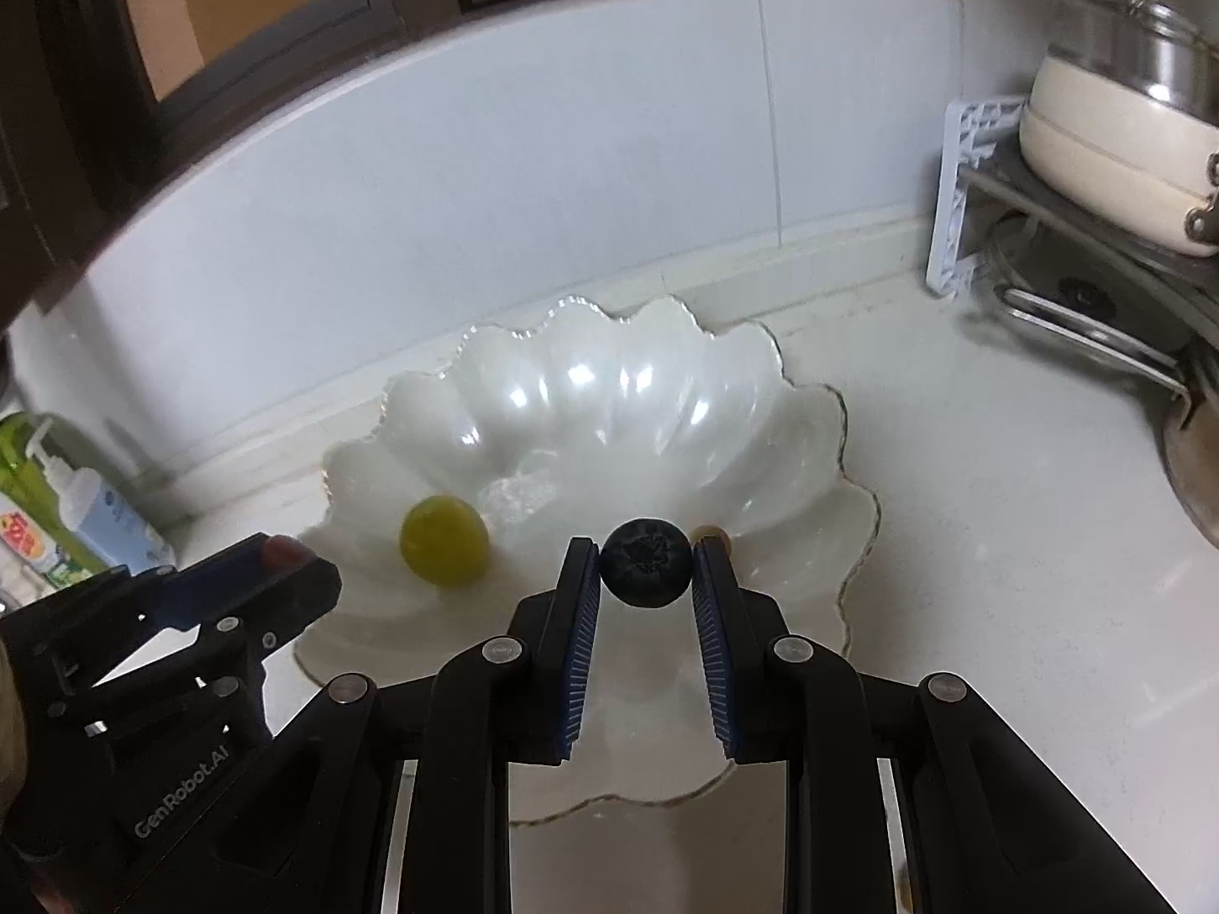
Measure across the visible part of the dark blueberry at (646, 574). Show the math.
Real size ≈ 2.2 cm
Opposite edges: (646, 518), (646, 607)
Size in the image = 607 − 518 = 89 px
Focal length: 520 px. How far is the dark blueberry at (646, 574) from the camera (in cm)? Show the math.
Depth = focal length × real size / size in the image = 520 × 2.2 / 89 = 12.9 cm
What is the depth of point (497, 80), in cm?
24.2
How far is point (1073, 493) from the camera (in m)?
0.234
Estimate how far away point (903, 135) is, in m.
0.328
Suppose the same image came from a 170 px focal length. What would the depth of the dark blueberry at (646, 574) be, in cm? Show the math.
Depth = focal length × real size / size in the image = 170 × 2.2 / 89 = 4.2 cm
